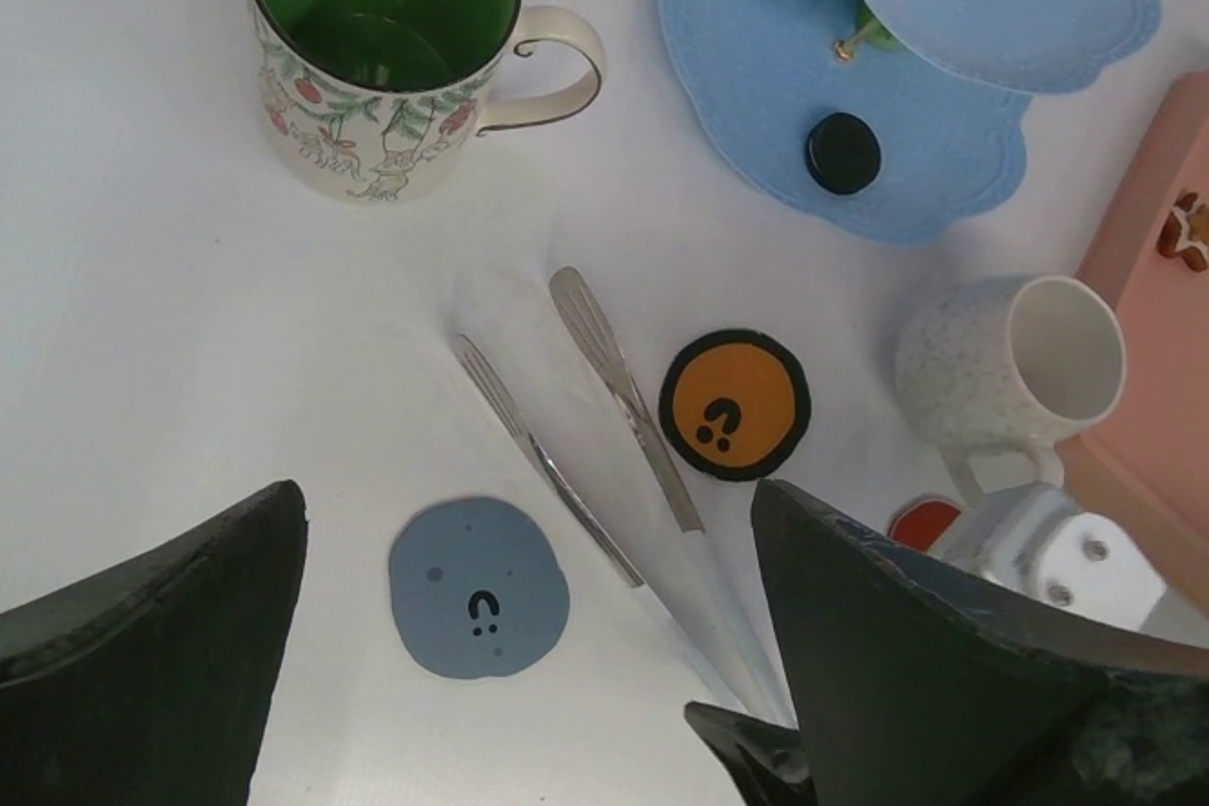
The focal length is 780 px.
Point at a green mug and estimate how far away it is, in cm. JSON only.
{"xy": [387, 39], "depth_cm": 38.2}
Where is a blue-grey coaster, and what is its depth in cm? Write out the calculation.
Pixel: (478, 579)
Endpoints: (473, 497), (485, 675)
Size in the image = √((485 − 473)² + (675 − 497)²) = 178 px
Actual size ≈ 8.3 cm
Distance from the camera = focal length × actual size / size in the image = 780 × 8.3 / 178 = 36.4 cm
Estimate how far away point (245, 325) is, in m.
0.357
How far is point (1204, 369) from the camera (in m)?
0.503
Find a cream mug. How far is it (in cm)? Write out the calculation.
Pixel: (1050, 367)
Endpoints: (992, 280), (1030, 460)
Size in the image = √((1030 − 992)² + (460 − 280)²) = 184 px
Actual size ≈ 9.2 cm
Distance from the camera = focal length × actual size / size in the image = 780 × 9.2 / 184 = 39.0 cm
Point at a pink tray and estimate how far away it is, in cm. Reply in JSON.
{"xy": [1188, 465], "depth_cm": 48.7}
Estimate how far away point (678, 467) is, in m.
0.406
